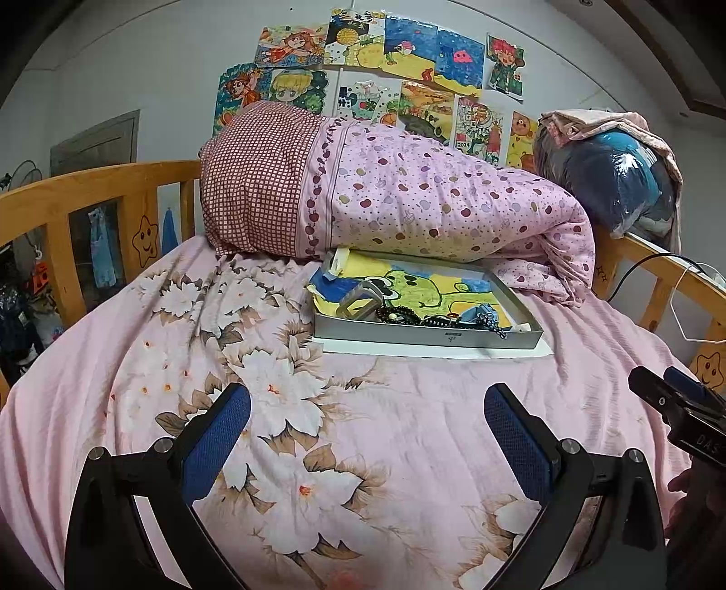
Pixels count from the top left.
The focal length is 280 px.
Pixel 169,175 from pixel 532,459, distance? [centimetres] Use a full sentence.
=> Going straight from pixel 169,175 to pixel 532,459 covers 69.4 centimeters.
How much farther from the viewer is pixel 169,175 than pixel 532,459? [centimetres] Use a full sentence.
=> The camera's distance to pixel 169,175 is greater than its distance to pixel 532,459 by 38.4 centimeters.
Compute the depth of pixel 463,518 in camera coordinates. [centimetres] Use a full sentence.
=> The distance from the camera to pixel 463,518 is 15.6 centimeters.
Could you figure out which of pixel 180,158 and pixel 535,244 is farther away? Use a full sentence.
=> Between pixel 535,244 and pixel 180,158, the one that lies farther from the camera is pixel 180,158.
What's the camera depth reading for pixel 476,504? [centimetres] Use a full sentence.
=> Looking through the camera, pixel 476,504 is about 16.6 centimeters away.
Distance between pixel 205,513 and pixel 535,244 please
[centimetres] Use a full sentence.
=> The Euclidean distance from pixel 205,513 to pixel 535,244 measures 73.9 centimeters.
